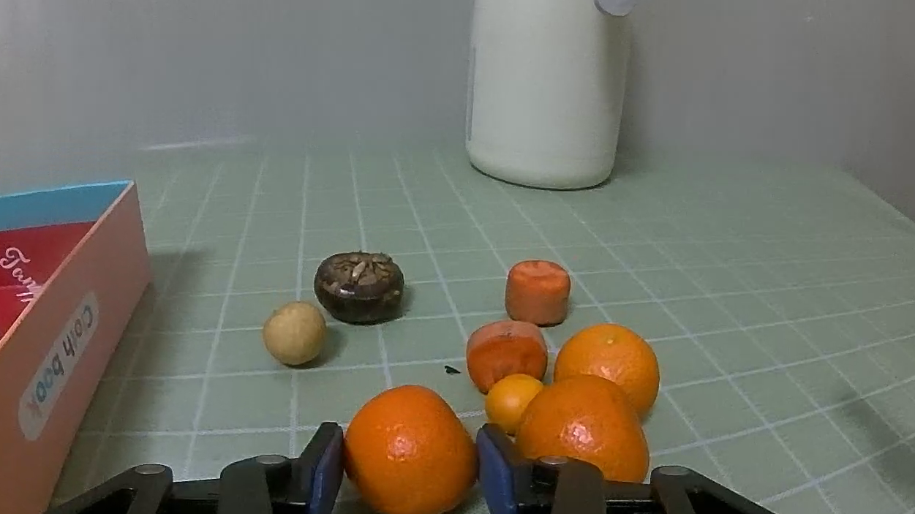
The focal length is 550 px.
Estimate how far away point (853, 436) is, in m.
0.174
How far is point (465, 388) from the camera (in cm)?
21.2
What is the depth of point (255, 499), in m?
0.087
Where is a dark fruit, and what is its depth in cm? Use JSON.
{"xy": [357, 286], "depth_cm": 24.2}
